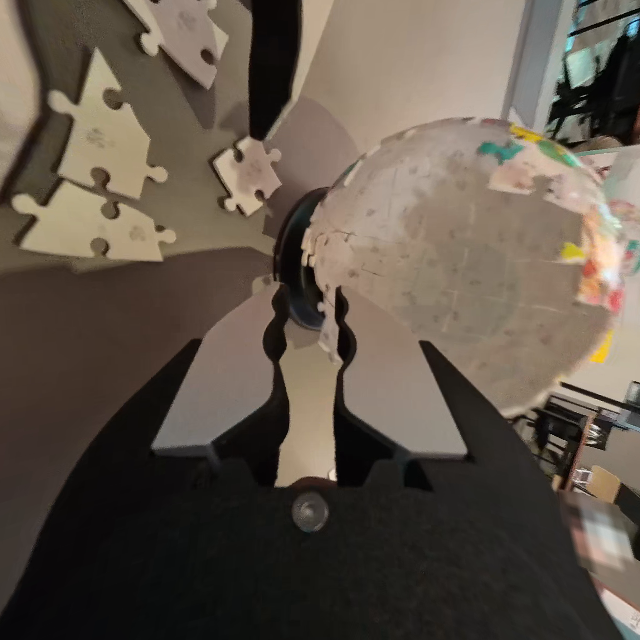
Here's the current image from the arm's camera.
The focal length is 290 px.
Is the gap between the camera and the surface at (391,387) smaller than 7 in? yep
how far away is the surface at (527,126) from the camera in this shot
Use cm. ~37.3 cm
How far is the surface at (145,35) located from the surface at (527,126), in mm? ~457 mm
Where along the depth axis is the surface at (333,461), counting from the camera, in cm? ~24.8 cm
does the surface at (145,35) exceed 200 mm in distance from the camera nope
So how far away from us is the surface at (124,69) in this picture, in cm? ~9.5 cm
